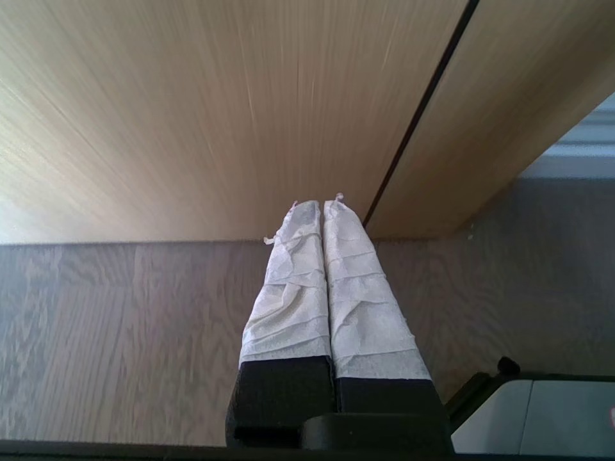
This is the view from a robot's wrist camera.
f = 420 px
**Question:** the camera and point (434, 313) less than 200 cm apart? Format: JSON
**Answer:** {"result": true}

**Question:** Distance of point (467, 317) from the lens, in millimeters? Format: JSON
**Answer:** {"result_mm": 697}

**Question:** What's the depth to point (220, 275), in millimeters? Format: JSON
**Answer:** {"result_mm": 696}

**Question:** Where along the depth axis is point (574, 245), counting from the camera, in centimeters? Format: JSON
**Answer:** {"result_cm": 74.5}

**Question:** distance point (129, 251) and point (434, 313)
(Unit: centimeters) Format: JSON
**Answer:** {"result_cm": 52.4}

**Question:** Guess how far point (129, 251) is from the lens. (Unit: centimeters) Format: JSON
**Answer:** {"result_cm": 70.3}

